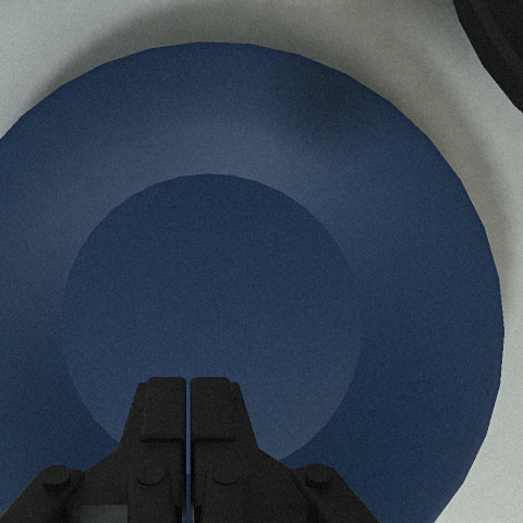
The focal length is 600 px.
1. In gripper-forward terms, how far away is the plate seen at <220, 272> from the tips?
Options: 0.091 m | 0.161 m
0.091 m
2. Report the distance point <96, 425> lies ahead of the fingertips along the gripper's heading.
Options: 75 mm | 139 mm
75 mm
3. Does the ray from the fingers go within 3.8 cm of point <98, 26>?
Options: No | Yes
No
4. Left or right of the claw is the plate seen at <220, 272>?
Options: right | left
right
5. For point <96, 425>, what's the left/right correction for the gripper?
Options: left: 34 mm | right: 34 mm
left: 34 mm
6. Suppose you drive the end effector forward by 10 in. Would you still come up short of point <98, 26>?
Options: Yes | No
No
